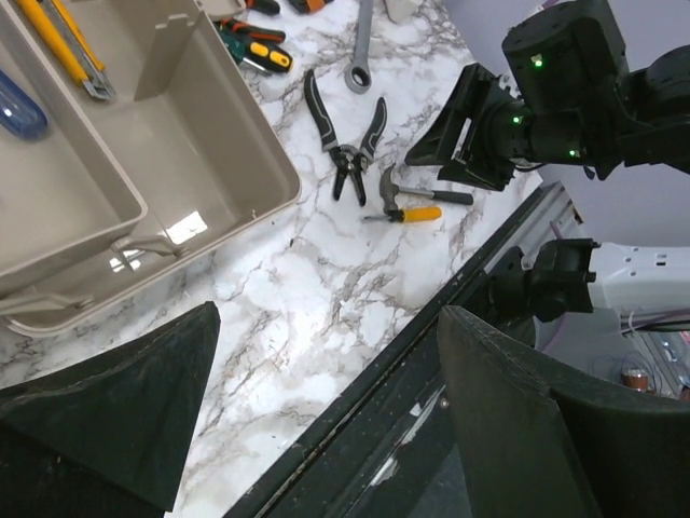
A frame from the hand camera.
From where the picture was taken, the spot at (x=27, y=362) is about 30.7 centimeters away.
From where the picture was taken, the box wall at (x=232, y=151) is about 37.6 centimeters away.
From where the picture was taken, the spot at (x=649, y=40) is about 58.0 centimeters away.
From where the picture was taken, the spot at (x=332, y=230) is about 48.1 centimeters away.
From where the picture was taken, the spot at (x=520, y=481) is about 8.1 centimeters away.
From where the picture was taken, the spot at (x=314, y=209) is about 47.5 centimeters away.
